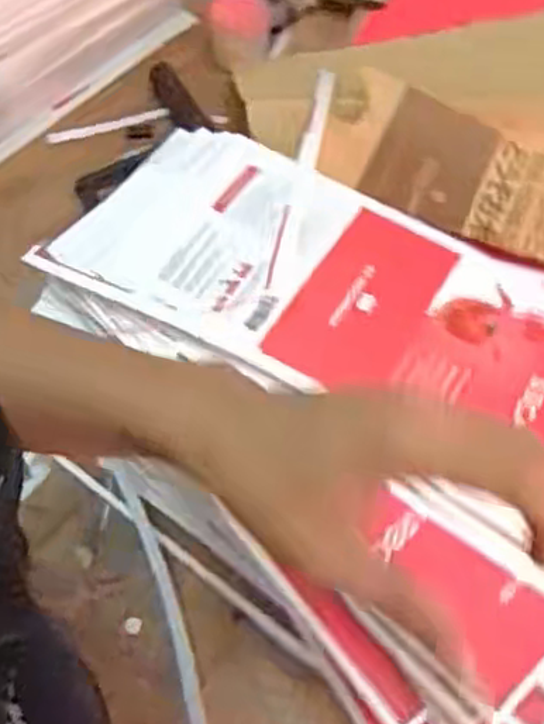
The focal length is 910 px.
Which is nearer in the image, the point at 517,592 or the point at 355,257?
the point at 517,592

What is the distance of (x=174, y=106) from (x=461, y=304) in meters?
0.500

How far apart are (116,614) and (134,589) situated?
0.024m

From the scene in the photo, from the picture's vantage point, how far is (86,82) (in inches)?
39.69

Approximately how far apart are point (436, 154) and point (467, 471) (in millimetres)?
582

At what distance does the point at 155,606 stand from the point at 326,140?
1.449 feet

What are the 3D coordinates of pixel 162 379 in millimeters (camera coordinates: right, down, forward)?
(-45, 7, 375)

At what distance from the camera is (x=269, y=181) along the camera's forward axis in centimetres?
70.6

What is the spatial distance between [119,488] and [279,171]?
1.021 ft

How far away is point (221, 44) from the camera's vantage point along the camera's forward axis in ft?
3.417

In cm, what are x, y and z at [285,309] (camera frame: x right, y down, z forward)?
(0.9, -3.9, 65.0)

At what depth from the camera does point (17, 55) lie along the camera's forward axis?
88.7 centimetres

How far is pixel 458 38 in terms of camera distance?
0.925 meters

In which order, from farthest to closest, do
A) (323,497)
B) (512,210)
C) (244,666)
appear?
(512,210)
(244,666)
(323,497)

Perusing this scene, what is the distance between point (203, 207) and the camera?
692 mm

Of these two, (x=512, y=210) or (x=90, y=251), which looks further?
(x=512, y=210)

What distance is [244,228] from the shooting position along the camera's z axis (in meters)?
0.681

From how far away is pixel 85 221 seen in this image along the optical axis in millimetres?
692

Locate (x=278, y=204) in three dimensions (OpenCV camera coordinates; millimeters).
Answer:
(5, -121, 690)

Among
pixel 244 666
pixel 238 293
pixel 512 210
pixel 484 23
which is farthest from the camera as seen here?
pixel 484 23

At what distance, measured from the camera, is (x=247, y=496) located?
33.9cm

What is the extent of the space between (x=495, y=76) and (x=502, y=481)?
2.313 ft
